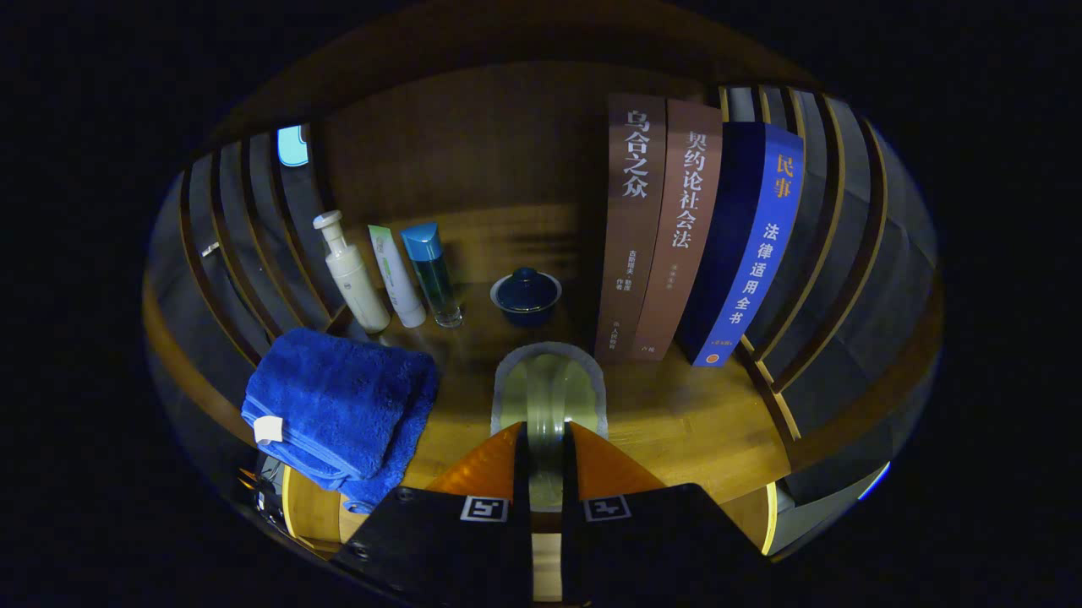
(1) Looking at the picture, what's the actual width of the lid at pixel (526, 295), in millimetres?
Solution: I'd say 67 millimetres.
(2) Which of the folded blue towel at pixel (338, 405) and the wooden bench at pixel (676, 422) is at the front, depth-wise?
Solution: The folded blue towel is in front.
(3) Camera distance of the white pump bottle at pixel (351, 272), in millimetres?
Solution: Maybe 254 millimetres.
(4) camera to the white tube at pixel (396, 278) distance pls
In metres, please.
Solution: Around 0.272 metres.
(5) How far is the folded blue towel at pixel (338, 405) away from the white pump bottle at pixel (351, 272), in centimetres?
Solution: roughly 17.7 centimetres
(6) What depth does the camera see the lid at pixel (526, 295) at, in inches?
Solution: Depth: 11.2 inches.
